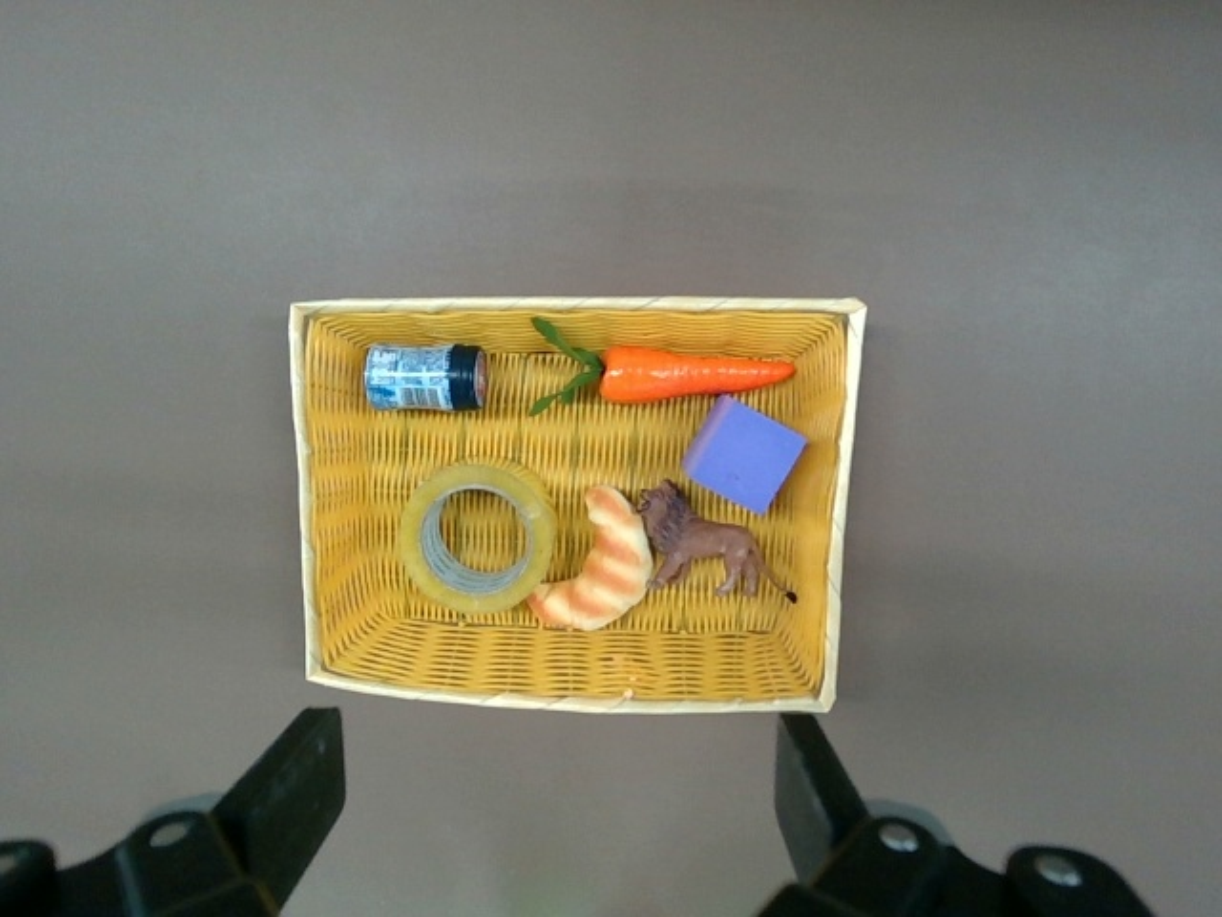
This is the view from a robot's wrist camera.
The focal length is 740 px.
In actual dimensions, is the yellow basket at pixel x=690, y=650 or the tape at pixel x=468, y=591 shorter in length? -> tape
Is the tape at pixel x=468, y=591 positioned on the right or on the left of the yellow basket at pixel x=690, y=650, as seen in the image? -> left
